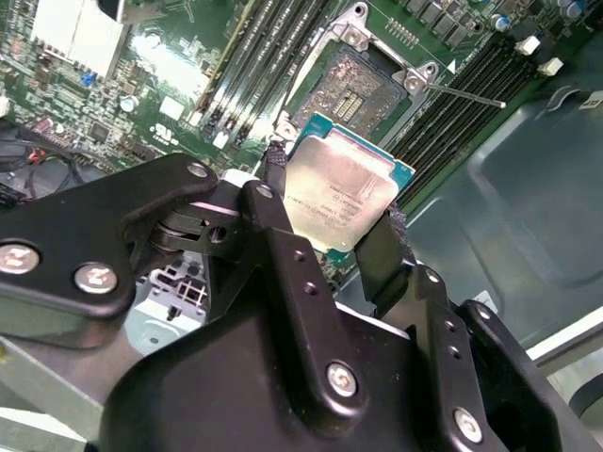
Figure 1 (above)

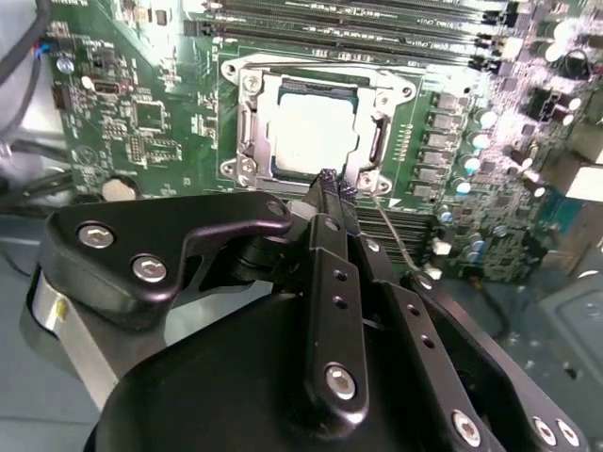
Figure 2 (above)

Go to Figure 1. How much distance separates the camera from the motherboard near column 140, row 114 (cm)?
~25.2cm.
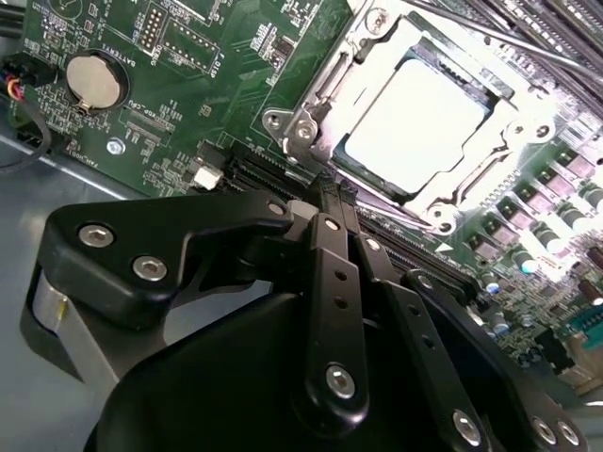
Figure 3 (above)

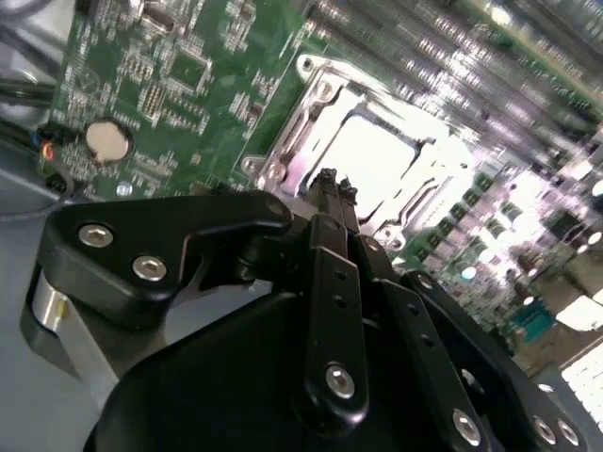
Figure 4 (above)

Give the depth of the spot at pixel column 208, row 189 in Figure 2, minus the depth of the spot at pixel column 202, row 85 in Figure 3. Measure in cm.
8.5cm.
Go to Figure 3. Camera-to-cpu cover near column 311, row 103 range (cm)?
~14.3cm.
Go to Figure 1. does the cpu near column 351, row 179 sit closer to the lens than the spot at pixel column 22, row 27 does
Yes.
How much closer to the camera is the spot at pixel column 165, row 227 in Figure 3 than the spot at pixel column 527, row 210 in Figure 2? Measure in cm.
14.9cm.
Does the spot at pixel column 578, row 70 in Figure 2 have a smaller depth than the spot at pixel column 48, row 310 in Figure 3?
No.
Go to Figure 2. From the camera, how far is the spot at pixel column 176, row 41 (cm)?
~18.9cm.
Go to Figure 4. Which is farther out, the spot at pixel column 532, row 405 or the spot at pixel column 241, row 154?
The spot at pixel column 241, row 154.
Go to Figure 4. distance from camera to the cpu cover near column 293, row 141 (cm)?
~17.9cm.
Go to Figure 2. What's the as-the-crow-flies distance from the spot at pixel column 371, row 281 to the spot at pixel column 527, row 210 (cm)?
~17.9cm.
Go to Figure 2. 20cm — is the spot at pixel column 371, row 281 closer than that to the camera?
Yes.
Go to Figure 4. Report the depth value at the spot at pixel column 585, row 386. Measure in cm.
~20.2cm.
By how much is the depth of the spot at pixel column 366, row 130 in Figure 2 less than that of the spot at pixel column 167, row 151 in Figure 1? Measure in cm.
6.5cm.
